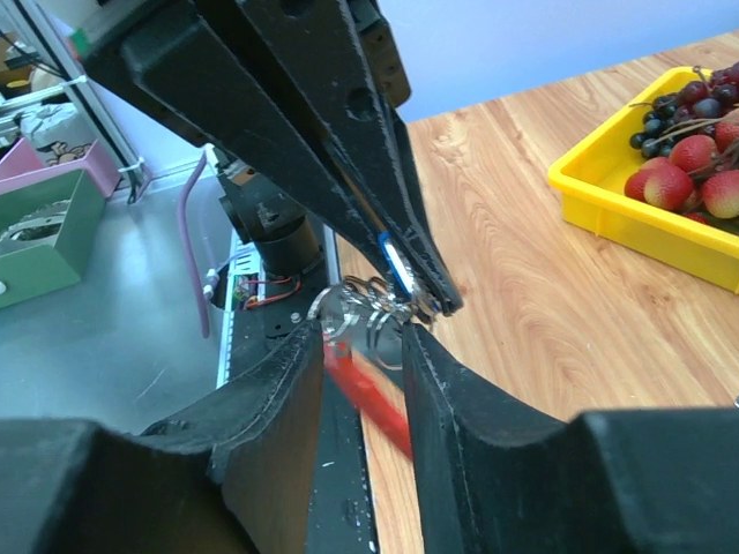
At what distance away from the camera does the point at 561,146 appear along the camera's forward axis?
609mm

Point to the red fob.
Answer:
[375,399]

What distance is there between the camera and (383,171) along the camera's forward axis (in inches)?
5.69

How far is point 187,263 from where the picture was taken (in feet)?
1.998

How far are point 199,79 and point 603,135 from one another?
49.3 cm

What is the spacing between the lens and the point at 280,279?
538 millimetres

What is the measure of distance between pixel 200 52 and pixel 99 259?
644 millimetres

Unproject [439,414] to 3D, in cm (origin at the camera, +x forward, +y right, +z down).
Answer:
(9.1, 1.3, 2.5)

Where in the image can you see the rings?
[363,307]

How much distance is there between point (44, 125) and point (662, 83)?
837 millimetres

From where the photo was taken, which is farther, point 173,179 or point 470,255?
point 173,179

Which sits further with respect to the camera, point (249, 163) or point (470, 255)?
point (470, 255)

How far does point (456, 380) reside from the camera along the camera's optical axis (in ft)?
0.320

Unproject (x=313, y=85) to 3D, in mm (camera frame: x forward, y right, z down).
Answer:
(125, -14, -48)

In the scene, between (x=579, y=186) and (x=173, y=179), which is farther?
(x=173, y=179)

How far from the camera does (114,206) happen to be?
2.480ft

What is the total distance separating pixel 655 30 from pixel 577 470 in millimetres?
886

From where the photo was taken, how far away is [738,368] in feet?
1.215

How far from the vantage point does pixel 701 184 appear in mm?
436
